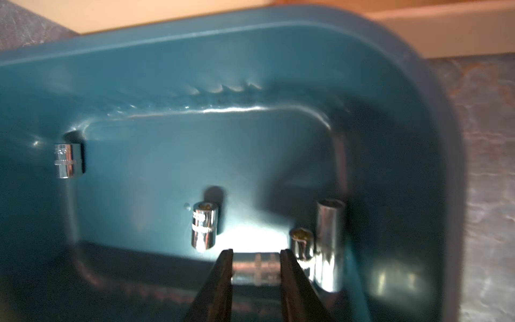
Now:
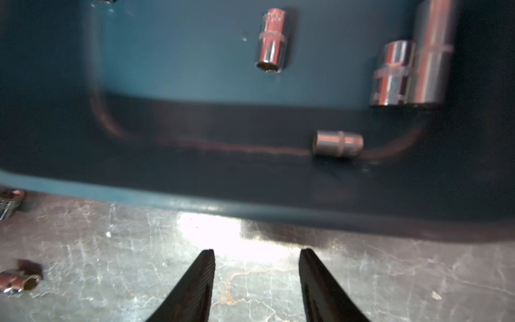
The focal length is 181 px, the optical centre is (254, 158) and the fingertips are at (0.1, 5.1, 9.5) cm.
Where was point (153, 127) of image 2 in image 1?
[119, 272]
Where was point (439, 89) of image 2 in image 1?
[336, 282]
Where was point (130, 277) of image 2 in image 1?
out of view
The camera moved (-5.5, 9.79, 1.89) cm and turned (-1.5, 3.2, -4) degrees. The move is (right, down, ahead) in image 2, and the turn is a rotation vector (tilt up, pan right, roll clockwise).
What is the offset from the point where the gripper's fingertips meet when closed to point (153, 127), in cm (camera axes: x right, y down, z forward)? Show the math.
In image 1: (119, 272)
Lens distortion: small
Without the rotation = (119, 272) rotated by (1.5, -3.2, 4) degrees = (97, 260)
Disparity in y = 260 − 127 = 133 px
Pixels from centre = 260 − 158 = 102 px
Depth = (focal length × move down − pixels from centre × move ahead) / disparity = (181 × 9.79 − 102 × 1.89) / 133 = (1771.99 − 192.78) / 133 = 1579.21 / 133 = 11.9 cm
Right of the camera = (x − centre x) × depth / focal length = (153 − 254) × 11.9 / 181 = -6.6 cm
Down from the camera = (y − centre y) × depth / focal length = (127 − 158) × 11.9 / 181 = -2.0 cm
From the fingertips = (right, down, depth) − fingertips = (-6.6, -2.0, 11.9) − (0.1, 5.1, 9.5) = (-6.7, -7.1, 2.4) cm
Between the fingers? no
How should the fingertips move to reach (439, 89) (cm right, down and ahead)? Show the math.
In image 1: (336, 282)
Lens distortion: small
Without the rotation = (336, 282) rotated by (1.5, -3.2, 4) degrees = (315, 277)
Disparity in y = 277 − 89 = 188 px
Pixels from centre = 277 − 158 = 119 px
Depth = (focal length × move down − pixels from centre × move ahead) / disparity = (181 × 9.79 − 119 × 1.89) / 188 = (1771.99 − 224.91) / 188 = 1547.08 / 188 = 8.2 cm
Right of the camera ≈ 8.4 cm
Down from the camera ≈ -2.9 cm
From the fingertips = (right, down, depth) − fingertips = (8.4, -2.9, 8.2) − (0.1, 5.1, 9.5) = (8.3, -8.0, -1.3) cm
Between the fingers? no
